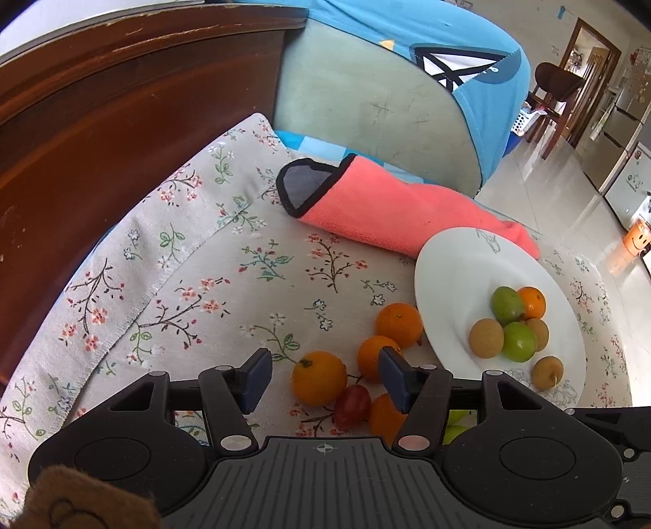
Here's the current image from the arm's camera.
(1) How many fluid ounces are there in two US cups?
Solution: Two US cups hold 16 US fluid ounces.
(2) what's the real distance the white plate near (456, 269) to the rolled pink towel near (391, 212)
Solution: 78 millimeters
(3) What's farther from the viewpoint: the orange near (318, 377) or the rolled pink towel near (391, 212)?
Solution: the rolled pink towel
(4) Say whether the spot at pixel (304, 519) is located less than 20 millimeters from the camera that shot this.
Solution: no
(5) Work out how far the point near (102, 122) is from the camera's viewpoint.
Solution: 137 millimeters
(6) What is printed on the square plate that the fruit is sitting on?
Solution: The plate isn't square; it's a white oval or round one, with a small grey leafy design near its edge.
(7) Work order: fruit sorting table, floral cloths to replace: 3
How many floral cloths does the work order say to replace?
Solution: The work order says to replace 3 floral cloths.
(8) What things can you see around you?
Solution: Oranges, green and brown fruit, a white plate, a pink cloth, a floral cloth, a chair, a fridge and a basket.
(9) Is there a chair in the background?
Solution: Yes, a dark wooden one.
